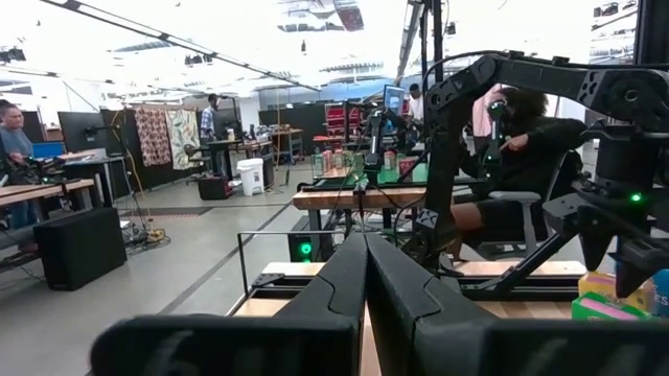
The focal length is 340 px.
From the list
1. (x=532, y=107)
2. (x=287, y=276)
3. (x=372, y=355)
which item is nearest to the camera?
(x=372, y=355)

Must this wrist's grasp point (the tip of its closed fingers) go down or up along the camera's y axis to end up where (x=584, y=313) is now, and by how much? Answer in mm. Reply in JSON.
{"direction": "down", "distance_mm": 135}

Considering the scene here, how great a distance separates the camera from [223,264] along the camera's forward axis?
3.06 metres

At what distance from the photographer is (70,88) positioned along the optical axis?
484.0 cm

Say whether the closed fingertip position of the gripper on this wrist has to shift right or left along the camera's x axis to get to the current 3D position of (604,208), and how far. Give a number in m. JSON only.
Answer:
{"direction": "right", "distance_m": 0.325}

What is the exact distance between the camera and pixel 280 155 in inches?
233.18

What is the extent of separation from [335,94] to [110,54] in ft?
11.39

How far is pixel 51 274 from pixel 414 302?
11.880ft

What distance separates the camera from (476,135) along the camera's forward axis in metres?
1.69

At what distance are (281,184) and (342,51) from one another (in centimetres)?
239.7

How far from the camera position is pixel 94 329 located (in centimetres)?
218.6

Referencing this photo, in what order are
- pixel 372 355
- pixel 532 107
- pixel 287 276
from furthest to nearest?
1. pixel 532 107
2. pixel 287 276
3. pixel 372 355

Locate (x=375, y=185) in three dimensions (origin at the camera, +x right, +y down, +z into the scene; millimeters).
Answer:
(211, -28, 1833)

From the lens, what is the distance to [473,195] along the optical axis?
1719mm

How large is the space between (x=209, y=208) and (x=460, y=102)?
4983 mm

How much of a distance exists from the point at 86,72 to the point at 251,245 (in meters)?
3.94

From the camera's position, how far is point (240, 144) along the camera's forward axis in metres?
5.63

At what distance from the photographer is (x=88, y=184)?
11.017 ft

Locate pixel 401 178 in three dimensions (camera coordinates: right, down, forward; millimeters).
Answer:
(372, -72, 1934)

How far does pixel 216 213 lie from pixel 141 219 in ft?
3.22

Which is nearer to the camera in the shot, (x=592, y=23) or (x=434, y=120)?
(x=434, y=120)

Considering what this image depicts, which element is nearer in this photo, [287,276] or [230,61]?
[287,276]

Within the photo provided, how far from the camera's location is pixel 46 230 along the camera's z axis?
265.3 cm

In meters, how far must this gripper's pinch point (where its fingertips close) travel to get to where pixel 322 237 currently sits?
1.90

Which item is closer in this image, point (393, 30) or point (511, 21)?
point (511, 21)

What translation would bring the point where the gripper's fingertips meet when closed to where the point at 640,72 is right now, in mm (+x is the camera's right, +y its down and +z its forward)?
(331, -152, 266)

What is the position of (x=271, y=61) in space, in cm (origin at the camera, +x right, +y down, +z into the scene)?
(-105.0, -208.2, 542.3)
